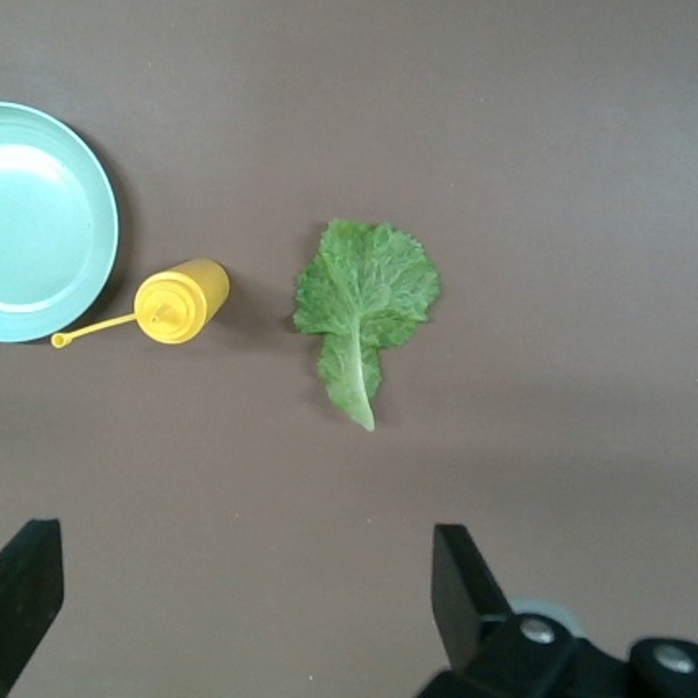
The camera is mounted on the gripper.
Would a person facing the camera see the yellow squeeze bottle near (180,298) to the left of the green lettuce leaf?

no

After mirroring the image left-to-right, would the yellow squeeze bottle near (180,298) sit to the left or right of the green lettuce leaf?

right

